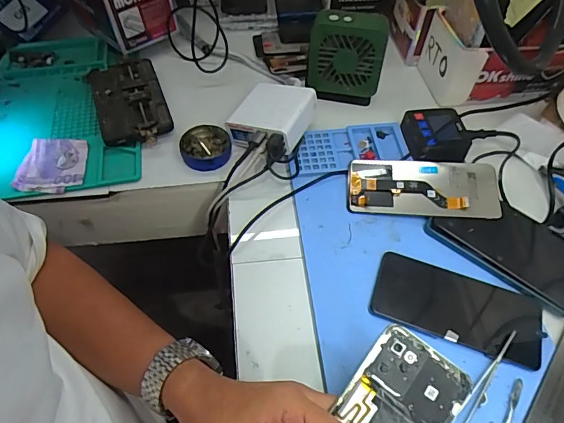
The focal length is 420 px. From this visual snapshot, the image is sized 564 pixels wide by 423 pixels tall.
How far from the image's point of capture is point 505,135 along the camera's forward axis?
0.52 meters

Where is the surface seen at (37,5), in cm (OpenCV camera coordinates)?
(-35.6, -29.9, 60.5)

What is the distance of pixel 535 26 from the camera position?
1.642ft

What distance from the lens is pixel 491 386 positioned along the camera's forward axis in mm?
363

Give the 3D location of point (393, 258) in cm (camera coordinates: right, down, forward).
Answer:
(11.4, 4.8, 42.8)

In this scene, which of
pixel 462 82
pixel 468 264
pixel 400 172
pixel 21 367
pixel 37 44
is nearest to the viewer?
pixel 21 367

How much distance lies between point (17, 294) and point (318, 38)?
1.354ft

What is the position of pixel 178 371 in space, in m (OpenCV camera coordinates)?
(-0.083, 0.128, 0.332)

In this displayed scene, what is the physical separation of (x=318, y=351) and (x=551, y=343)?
0.22m

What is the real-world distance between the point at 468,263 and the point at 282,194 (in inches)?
8.34

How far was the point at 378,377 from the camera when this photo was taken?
1.036ft

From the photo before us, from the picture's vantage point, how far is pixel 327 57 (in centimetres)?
52.3

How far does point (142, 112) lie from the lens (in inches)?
21.17

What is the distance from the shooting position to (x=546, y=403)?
14.06 inches

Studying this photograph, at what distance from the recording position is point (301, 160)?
1.613 feet

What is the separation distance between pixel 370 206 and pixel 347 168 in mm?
60

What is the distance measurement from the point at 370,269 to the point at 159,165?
279 millimetres

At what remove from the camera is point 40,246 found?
393 mm

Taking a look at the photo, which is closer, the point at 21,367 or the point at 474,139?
the point at 21,367

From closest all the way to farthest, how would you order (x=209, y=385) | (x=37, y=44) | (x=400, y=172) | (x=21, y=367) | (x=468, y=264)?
(x=21, y=367) → (x=209, y=385) → (x=468, y=264) → (x=400, y=172) → (x=37, y=44)

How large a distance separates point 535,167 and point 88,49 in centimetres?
64.0

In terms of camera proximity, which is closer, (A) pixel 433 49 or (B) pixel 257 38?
(A) pixel 433 49

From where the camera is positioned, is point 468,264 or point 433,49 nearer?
point 468,264
